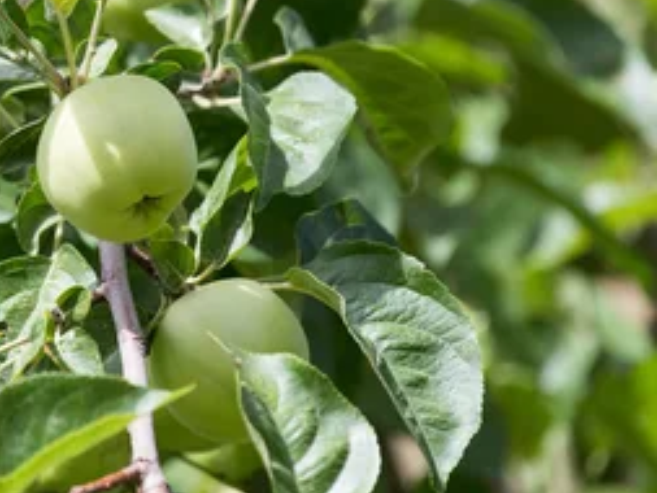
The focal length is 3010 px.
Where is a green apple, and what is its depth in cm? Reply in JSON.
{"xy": [118, 156], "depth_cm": 106.5}
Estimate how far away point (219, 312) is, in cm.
111.2
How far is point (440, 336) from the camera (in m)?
1.142
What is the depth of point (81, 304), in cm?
113.1
